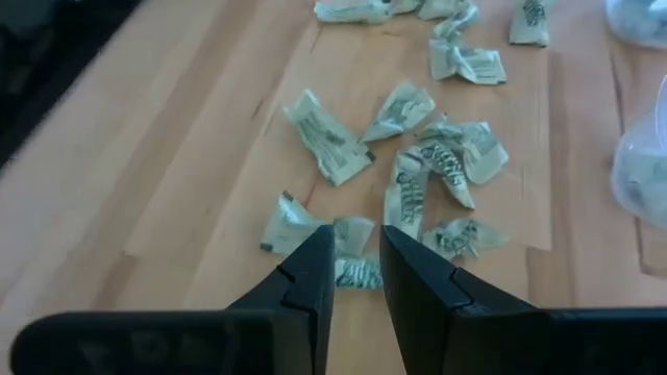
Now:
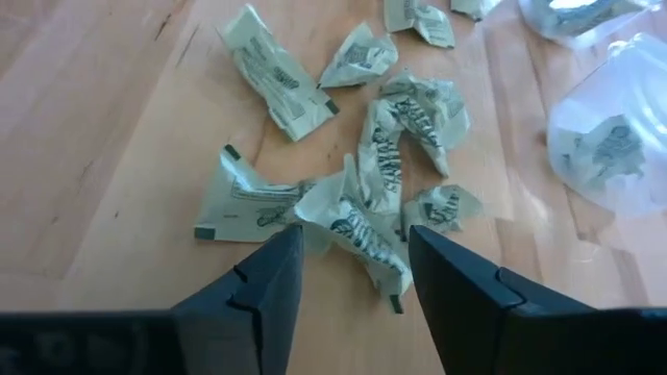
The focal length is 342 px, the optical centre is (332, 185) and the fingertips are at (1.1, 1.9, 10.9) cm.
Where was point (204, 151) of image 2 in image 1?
[274, 194]
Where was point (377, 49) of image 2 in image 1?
[412, 103]
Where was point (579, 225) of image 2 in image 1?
[646, 259]
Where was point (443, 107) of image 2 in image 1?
[472, 148]
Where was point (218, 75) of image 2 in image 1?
[288, 139]
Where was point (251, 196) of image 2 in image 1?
[299, 226]
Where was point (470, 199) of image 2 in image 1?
[490, 230]
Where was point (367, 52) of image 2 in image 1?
[402, 107]
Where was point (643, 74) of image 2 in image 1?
out of view
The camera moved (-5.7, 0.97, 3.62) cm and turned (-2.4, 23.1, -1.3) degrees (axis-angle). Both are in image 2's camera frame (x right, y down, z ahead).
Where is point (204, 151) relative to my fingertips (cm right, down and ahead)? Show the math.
In image 1: (274, 194)
Lens distortion: small
Without the rotation = (274, 194) rotated by (2.4, -23.1, 1.3) degrees = (112, 176)
Disparity in x = 112 − 204 = -92 px
Pixels from centre = 112 − 332 = -220 px
Depth = (focal length × move right − pixels from centre × move ahead) ÷ disparity = (342 × (-5.7) − (-220) × 3.62) ÷ (-92) = (-1949.4 − (-796.4)) ÷ (-92) = -1153 ÷ (-92) = 12.5 cm
Right of the camera = (x − centre x) × depth ÷ focal length = (204 − 332) × 12.5 ÷ 342 = -4.7 cm
Down from the camera = (y − centre y) × depth ÷ focal length = (151 − 185) × 12.5 ÷ 342 = -1.2 cm
From the fingertips = (right, down, depth) − fingertips = (-4.7, -1.2, 12.5) − (1.1, 1.9, 10.9) = (-5.8, -3.1, 1.6) cm
If I closed now, would that point be between the fingertips? no
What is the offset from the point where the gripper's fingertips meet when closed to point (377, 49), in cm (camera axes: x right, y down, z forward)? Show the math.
In image 1: (412, 103)
Lens distortion: small
Without the rotation = (412, 103) rotated by (2.4, -23.1, 1.3) degrees = (274, 89)
Disparity in x = 274 − 377 = -103 px
Pixels from centre = 274 − 332 = -58 px
Depth = (focal length × move right − pixels from centre × move ahead) ÷ disparity = (342 × (-5.7) − (-58) × 3.62) ÷ (-103) = (-1949.4 − (-209.96)) ÷ (-103) = -1739.44 ÷ (-103) = 16.9 cm
Right of the camera = (x − centre x) × depth ÷ focal length = (377 − 332) × 16.9 ÷ 342 = 2.2 cm
Down from the camera = (y − centre y) × depth ÷ focal length = (49 − 185) × 16.9 ÷ 342 = -6.7 cm
From the fingertips = (right, down, depth) − fingertips = (2.2, -6.7, 16.9) − (1.1, 1.9, 10.9) = (1.1, -8.6, 6.0) cm
If I closed now, would that point be between the fingertips? no
